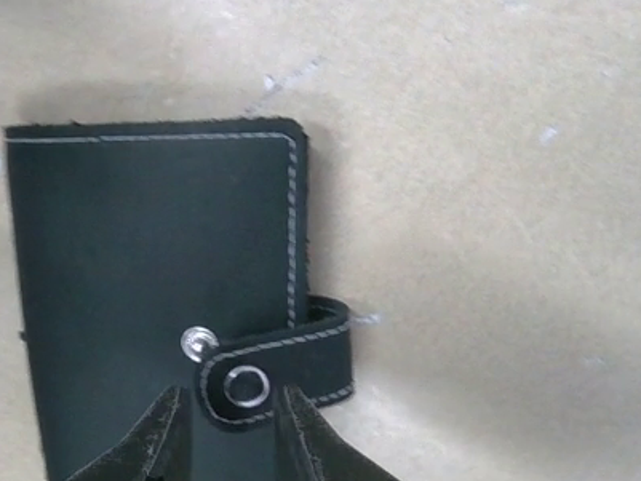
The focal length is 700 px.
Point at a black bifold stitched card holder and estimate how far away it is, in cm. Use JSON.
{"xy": [157, 205], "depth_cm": 15.7}
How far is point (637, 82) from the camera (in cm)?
14.5
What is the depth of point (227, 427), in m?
0.154
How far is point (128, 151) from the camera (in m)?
0.154
